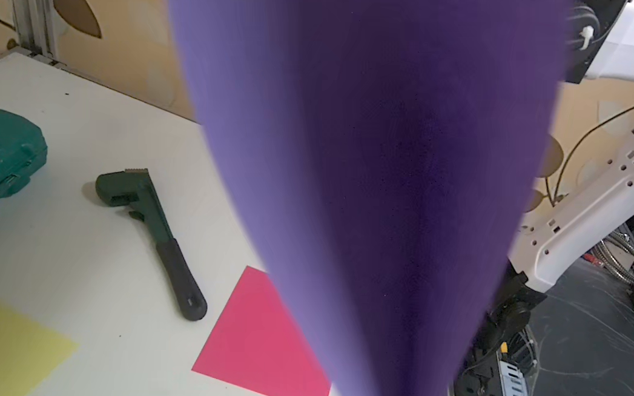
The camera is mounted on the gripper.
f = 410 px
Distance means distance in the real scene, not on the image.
The vector from pixel (45, 105) to pixel (633, 311) has a length of 105.5 cm.
The camera sees pixel (214, 307) at a depth of 49.7 cm.
Looking through the camera, pixel (257, 332) is about 48.7 cm away.
The camera sees pixel (172, 184) at a depth of 62.3 cm.
Measured from the camera, pixel (613, 48) is 25.7 cm away.
Looking at pixel (633, 311) and pixel (573, 376), the camera sits closer to pixel (573, 376).
